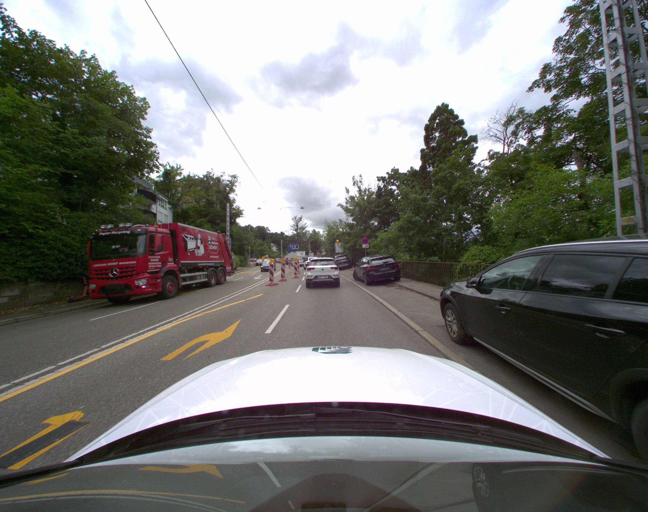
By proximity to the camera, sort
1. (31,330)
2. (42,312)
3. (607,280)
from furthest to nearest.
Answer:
(42,312)
(31,330)
(607,280)

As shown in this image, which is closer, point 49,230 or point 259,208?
point 49,230

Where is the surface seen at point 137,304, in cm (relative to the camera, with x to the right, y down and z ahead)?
(-797, 204, 1011)

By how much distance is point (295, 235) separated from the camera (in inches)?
2976

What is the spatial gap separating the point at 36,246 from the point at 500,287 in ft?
48.9

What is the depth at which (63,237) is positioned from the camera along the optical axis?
10308 millimetres

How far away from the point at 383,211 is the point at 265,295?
21.4 meters

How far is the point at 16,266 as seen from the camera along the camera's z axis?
901 centimetres

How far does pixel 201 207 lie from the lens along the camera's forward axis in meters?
51.6

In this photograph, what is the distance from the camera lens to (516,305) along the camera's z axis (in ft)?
8.16

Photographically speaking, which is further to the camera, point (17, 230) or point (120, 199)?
point (120, 199)

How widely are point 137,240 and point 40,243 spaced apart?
306 centimetres

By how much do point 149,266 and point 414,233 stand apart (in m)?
15.6

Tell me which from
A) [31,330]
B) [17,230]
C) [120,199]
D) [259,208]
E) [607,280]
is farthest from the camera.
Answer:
[259,208]

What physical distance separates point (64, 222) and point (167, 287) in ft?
16.3

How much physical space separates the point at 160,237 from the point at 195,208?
42.7 metres

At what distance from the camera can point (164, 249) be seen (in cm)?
1044

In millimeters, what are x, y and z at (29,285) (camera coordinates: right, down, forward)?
(-11706, 1183, 9485)

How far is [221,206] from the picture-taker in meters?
50.8

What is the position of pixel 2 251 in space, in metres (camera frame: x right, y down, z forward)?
(-11.50, -0.12, 8.54)

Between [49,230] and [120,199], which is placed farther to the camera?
[120,199]

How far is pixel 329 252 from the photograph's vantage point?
45.0 m

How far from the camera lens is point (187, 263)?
40.5 ft
